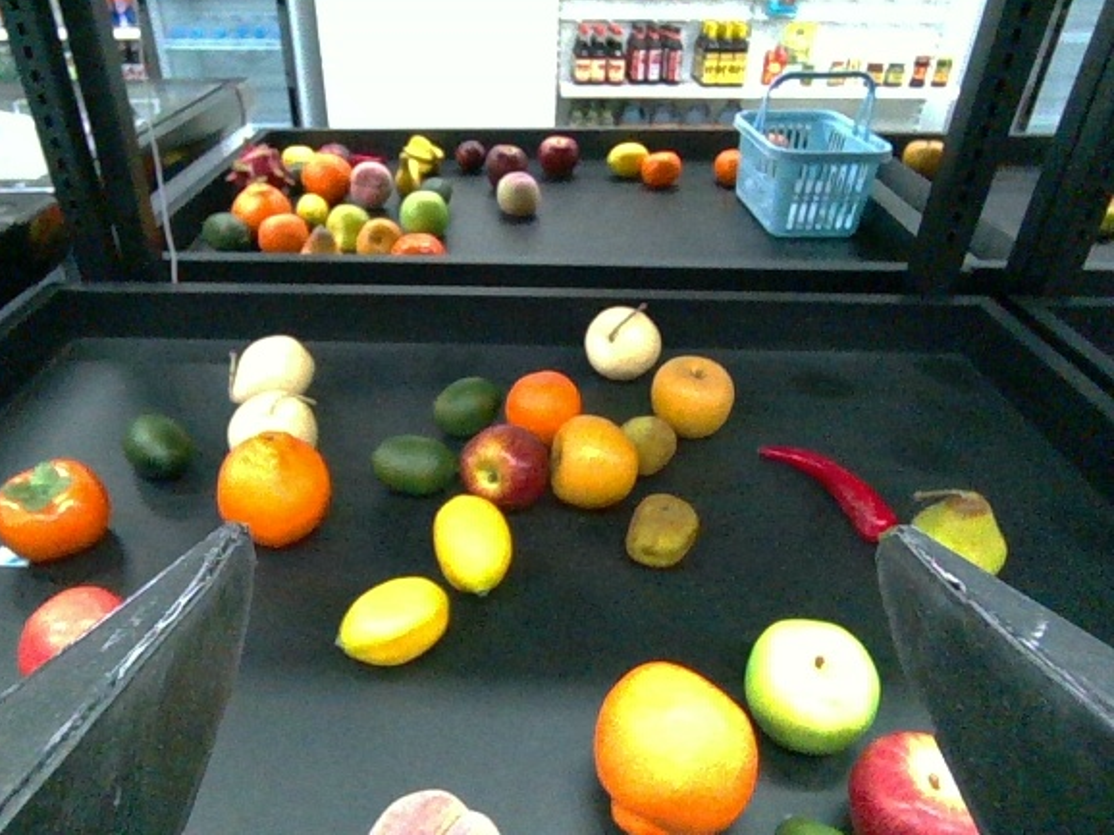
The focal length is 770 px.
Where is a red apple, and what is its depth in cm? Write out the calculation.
Location: (505, 465)
Edge pixels: (459, 466), (548, 466)
Span in pixels = 548 - 459 = 89 px
True span ≈ 8.3 cm
Distance = focal length × true span / span in pixels = 770 × 8.3 / 89 = 71.8 cm
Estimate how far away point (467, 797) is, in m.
0.49
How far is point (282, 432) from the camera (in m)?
0.69
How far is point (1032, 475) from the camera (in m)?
0.79
